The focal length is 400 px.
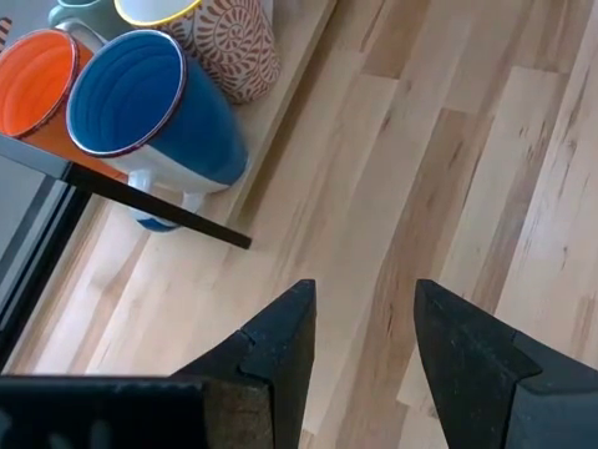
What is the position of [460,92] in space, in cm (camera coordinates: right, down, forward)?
(13.5, -11.0, 32.8)

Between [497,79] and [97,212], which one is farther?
[97,212]

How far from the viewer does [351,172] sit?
343mm

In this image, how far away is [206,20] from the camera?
258 millimetres

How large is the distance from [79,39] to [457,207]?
0.301m

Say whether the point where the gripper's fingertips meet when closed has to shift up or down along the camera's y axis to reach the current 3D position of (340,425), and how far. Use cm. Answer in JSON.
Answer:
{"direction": "down", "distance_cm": 12.6}

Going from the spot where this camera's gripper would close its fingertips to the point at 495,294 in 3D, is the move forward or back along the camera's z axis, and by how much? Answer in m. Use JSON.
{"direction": "forward", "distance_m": 0.165}

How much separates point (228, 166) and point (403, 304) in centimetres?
16.5

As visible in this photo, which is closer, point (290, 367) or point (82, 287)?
point (290, 367)

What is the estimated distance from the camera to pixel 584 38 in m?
0.301

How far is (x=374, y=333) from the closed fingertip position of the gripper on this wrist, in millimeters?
203

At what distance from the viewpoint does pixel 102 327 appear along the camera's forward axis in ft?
1.293

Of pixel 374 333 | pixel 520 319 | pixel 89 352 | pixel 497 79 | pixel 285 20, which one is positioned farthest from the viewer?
pixel 89 352

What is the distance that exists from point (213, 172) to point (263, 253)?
0.091 m

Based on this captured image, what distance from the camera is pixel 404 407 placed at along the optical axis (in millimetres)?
275

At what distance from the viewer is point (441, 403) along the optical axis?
0.282ft

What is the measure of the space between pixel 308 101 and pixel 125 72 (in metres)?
0.161

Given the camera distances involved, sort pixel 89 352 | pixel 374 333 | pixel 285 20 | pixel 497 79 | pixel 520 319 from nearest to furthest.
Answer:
pixel 520 319
pixel 374 333
pixel 497 79
pixel 285 20
pixel 89 352

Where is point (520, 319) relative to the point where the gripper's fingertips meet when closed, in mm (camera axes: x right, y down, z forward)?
(132, 45, 155)

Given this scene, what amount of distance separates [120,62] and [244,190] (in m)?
0.121

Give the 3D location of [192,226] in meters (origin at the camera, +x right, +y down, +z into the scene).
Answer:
(-0.072, 0.001, 0.285)

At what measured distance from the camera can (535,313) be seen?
261mm

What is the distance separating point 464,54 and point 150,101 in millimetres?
257

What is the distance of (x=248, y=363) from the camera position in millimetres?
64

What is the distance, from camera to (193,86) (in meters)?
0.245

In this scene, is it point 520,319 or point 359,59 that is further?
point 359,59

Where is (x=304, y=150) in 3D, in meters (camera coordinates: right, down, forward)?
(0.006, -0.067, 0.367)
